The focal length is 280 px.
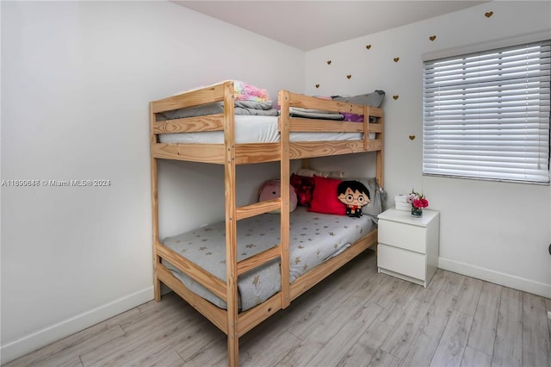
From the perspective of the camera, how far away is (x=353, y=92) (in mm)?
3115

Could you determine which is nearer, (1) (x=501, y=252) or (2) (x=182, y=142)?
(2) (x=182, y=142)

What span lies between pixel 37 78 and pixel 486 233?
3.45 meters

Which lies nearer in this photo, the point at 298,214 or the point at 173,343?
the point at 173,343

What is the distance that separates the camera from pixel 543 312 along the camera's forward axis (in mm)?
1970

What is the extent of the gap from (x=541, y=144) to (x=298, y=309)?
7.31 feet

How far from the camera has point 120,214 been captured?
201 cm

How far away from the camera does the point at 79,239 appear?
5.98 feet

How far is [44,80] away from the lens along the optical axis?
1.64 meters

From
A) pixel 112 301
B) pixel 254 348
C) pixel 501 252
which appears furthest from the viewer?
pixel 501 252

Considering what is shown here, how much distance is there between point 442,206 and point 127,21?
2.98 m

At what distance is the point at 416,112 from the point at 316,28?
1269 millimetres

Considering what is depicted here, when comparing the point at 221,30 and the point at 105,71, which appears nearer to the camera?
the point at 105,71

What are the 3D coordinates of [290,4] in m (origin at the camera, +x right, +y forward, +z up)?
(0.12, 2.26, 1.44)

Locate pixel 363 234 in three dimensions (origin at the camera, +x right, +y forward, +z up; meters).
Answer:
(0.81, 2.56, -0.47)

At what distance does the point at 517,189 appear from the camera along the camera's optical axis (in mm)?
2244

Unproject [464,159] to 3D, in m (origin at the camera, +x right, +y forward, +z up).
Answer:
(1.69, 2.50, 0.21)

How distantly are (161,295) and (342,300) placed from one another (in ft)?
4.69

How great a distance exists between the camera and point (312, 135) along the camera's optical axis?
1.92 metres

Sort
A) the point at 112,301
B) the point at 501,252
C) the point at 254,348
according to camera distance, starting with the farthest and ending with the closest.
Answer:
the point at 501,252
the point at 112,301
the point at 254,348

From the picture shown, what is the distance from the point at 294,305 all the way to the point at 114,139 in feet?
5.75

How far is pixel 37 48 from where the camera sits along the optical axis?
1.61 m

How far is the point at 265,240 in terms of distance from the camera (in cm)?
205
